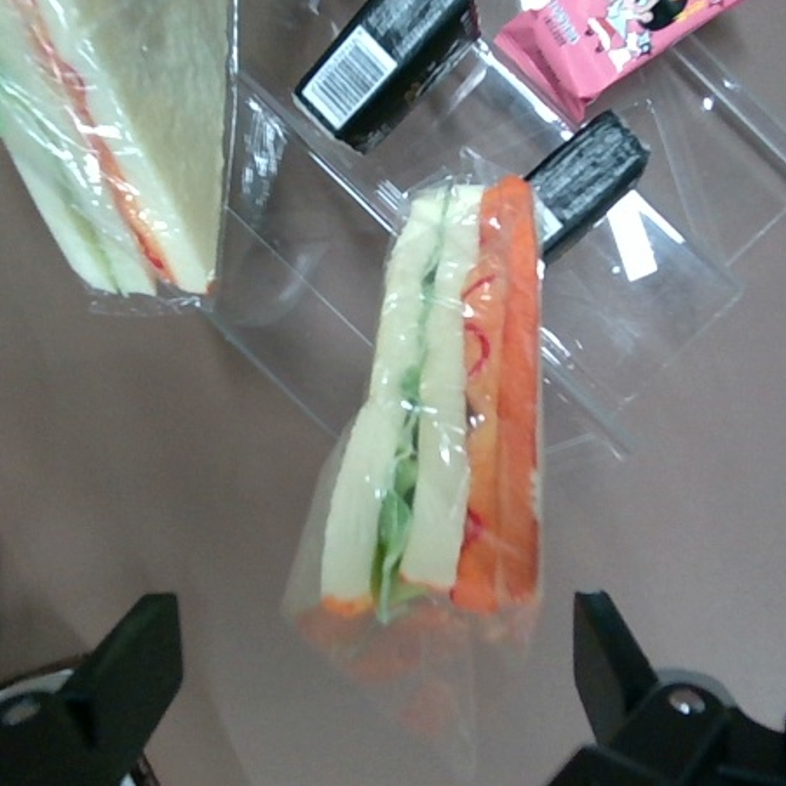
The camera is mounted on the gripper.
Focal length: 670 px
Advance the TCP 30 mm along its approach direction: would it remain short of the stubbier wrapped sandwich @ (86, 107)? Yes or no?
yes
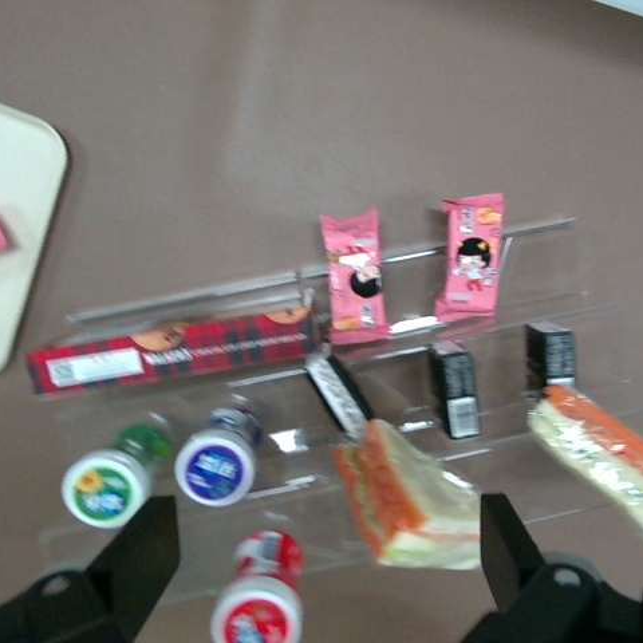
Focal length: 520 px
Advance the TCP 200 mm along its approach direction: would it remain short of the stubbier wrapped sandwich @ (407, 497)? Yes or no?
no
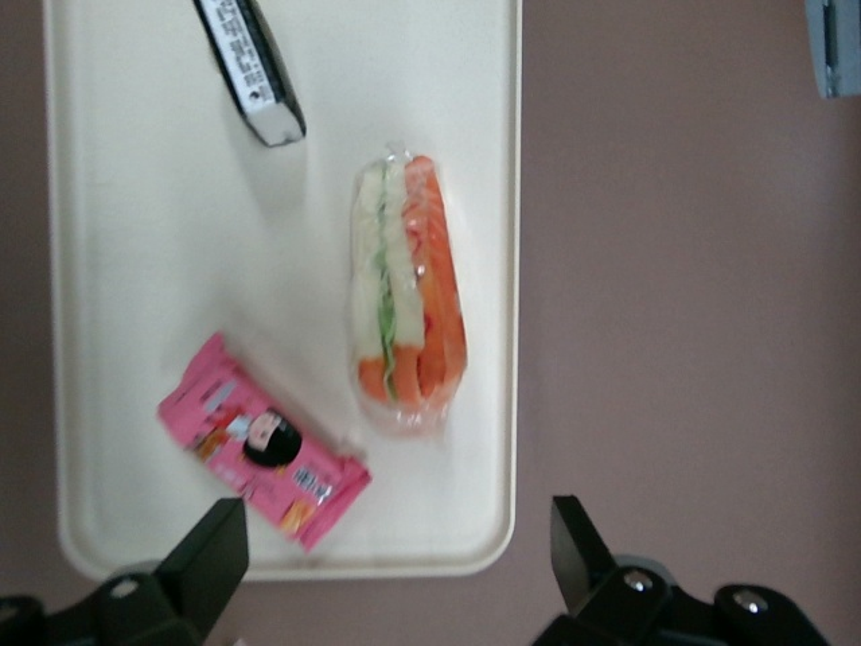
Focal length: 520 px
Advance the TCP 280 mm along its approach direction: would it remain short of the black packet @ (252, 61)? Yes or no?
no
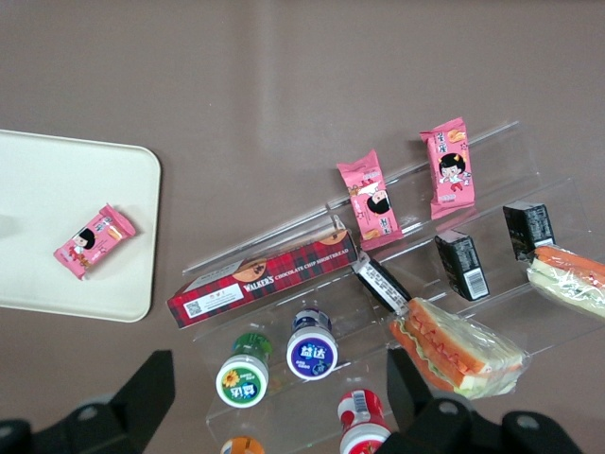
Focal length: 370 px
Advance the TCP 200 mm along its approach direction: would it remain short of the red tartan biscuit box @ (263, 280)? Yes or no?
yes
